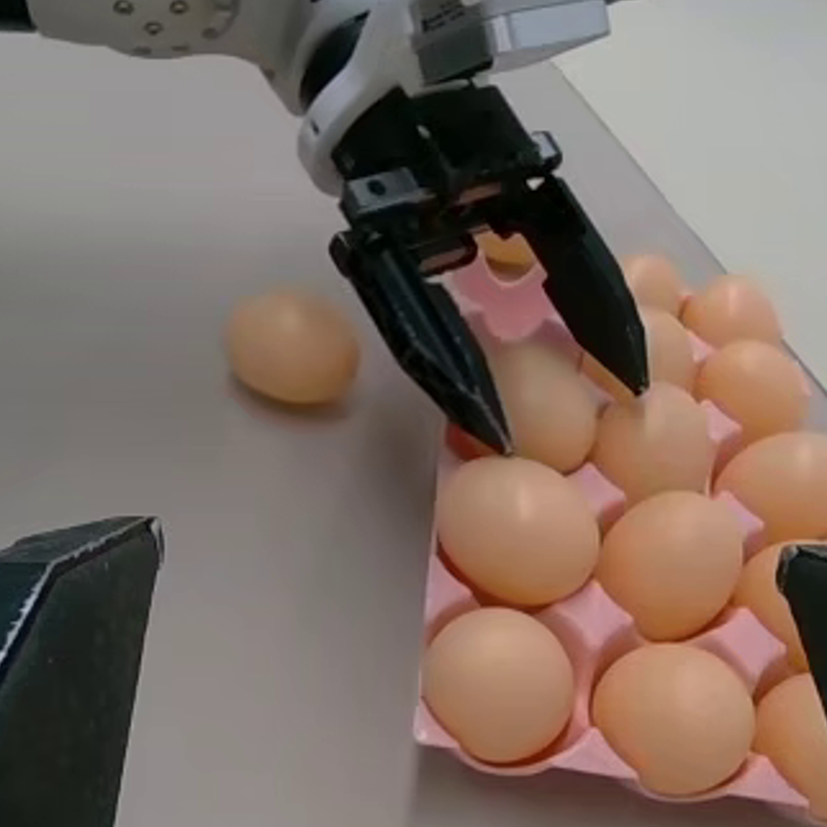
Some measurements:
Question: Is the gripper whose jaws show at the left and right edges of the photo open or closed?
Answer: It is open.

Question: How wide is the object @ (288, 345), for grasping purposes? No need to be exact.
Answer: approximately 5 centimeters

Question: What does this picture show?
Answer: A robot arm with a black two-fingered gripper reaches over a pink tray of brown eggs on a grey surface, with another egg lying beside the tray.

Question: Depth reading at the object @ (288, 345)? No need to be exact.
Answer: approximately 34 centimeters

